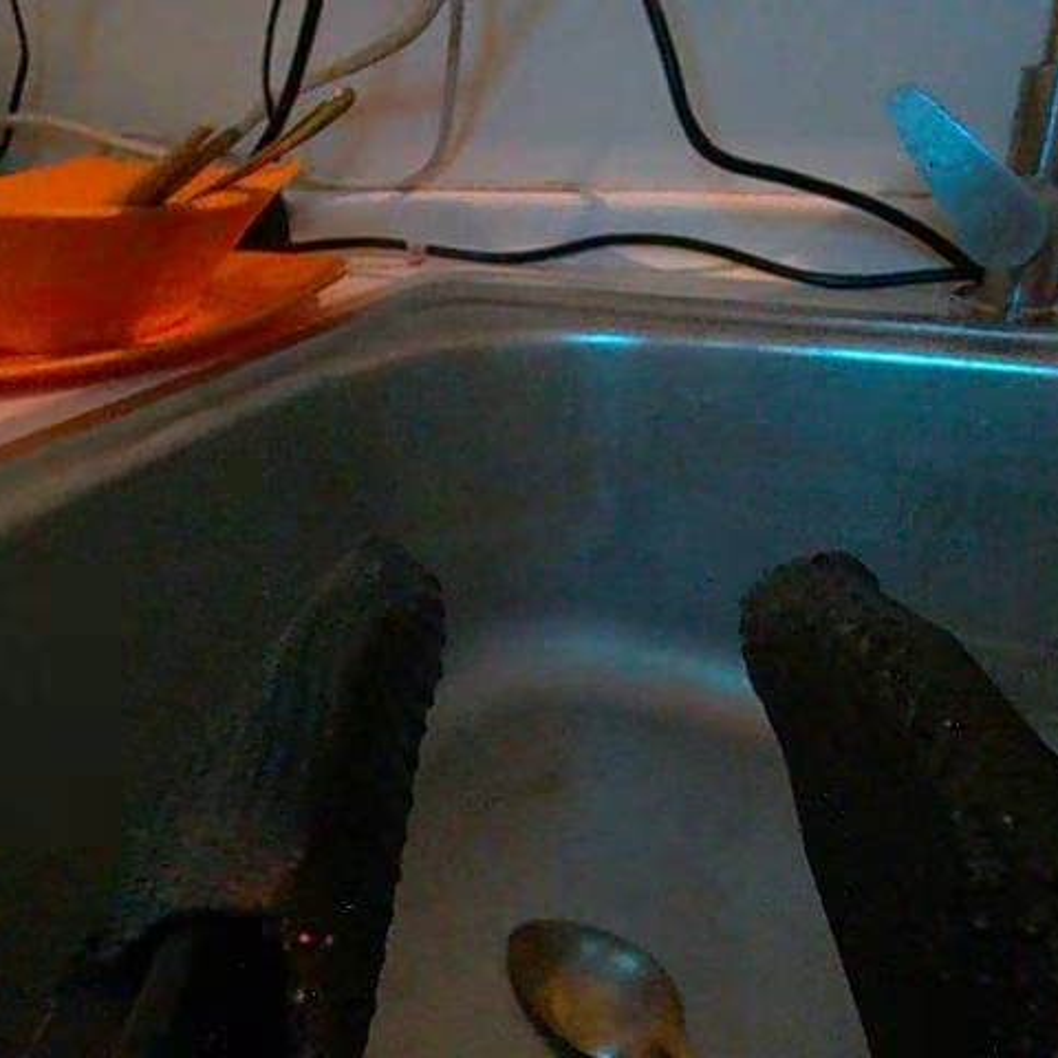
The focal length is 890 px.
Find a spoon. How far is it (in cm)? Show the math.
Position in the image: (600, 990)
Edges: (512, 988), (677, 988)
Size in the image = 677 - 512 = 165 px
Physical size ≈ 5.5 cm
Depth = focal length * physical size / size in the image = 890 * 5.5 / 165 = 29.7 cm
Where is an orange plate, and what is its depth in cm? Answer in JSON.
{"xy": [258, 300], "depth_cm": 37.2}
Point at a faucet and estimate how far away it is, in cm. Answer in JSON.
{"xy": [1030, 155], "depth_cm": 31.3}
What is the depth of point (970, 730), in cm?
6.8
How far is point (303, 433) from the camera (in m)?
0.325
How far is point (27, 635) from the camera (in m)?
0.239
